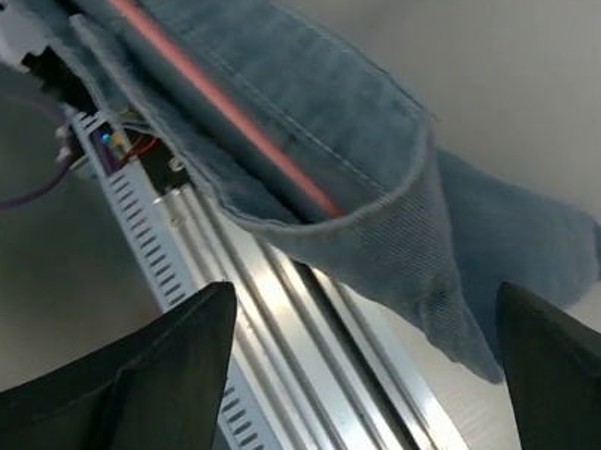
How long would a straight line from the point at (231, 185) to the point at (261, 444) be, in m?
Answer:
0.370
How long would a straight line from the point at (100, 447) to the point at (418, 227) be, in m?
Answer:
0.108
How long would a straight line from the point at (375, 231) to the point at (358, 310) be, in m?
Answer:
0.346
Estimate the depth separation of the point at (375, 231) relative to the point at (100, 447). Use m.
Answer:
0.081
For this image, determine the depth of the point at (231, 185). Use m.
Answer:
0.189
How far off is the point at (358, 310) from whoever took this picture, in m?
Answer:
0.496
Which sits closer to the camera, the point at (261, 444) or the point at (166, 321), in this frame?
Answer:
point at (166, 321)
